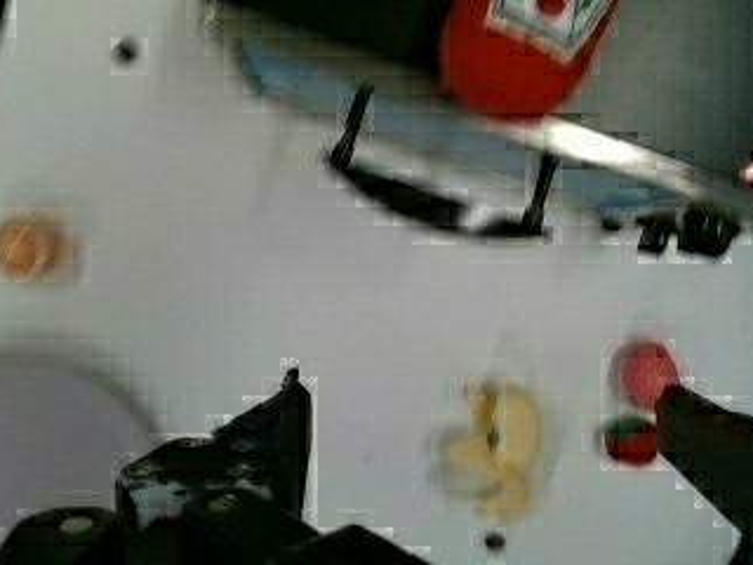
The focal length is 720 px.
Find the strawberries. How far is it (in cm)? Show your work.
Location: (641, 399)
Opposite edges: (626, 391), (667, 353)
Size in pixels = sqrt((667 - 626)^2 + (391 - 353)^2) = 56 px
True size ≈ 4.4 cm
Depth = focal length * true size / size in pixels = 720 * 4.4 / 56 = 56.6 cm
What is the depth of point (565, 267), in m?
0.582
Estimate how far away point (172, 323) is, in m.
0.558
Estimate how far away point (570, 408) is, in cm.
57.1
